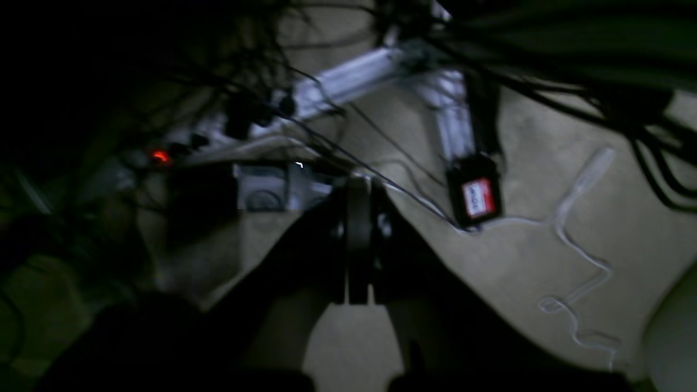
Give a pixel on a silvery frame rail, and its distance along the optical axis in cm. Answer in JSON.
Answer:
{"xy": [349, 81], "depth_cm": 59.4}

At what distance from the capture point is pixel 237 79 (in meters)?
0.616

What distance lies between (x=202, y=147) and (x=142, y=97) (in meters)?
0.158

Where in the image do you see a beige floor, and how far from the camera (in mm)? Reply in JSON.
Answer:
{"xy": [545, 240], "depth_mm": 767}

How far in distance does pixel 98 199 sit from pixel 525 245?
1002 millimetres

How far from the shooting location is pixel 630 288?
2.718 ft

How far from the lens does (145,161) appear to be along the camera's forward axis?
60.8 centimetres

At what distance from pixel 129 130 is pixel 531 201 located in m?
0.930

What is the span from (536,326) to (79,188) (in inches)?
46.88

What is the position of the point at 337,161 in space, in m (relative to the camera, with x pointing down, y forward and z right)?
(-0.084, 0.664, -0.037)

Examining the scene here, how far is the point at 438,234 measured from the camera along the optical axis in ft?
2.423

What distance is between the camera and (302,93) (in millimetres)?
604

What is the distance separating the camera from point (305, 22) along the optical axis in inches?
22.98

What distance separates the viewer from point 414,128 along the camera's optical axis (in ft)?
2.152

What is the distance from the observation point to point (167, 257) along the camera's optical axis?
662 millimetres

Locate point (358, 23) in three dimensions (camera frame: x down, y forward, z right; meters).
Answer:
(-0.351, 0.587, 0.007)
